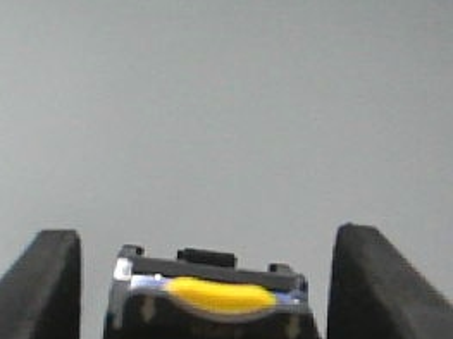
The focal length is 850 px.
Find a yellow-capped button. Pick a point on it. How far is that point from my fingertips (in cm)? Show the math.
Where the fingertips would meet: at (205, 292), depth ≈ 12.0 cm
Yellow-capped button: at (216, 296), depth ≈ 10.7 cm
Ahead = object depth - fingertip depth = 10.7 - 12.0 = -1.3 cm
Right of the fingertips ≈ 0.1 cm
Down from the fingertips ≈ -0.3 cm
Straight-line distance = √(ahead² + right² + down²) = √((-1.3)² + 0.1² + (-0.3)²) = 1.3 cm
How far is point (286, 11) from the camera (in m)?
2.749
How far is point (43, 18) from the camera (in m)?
2.677
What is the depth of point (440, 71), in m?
2.394
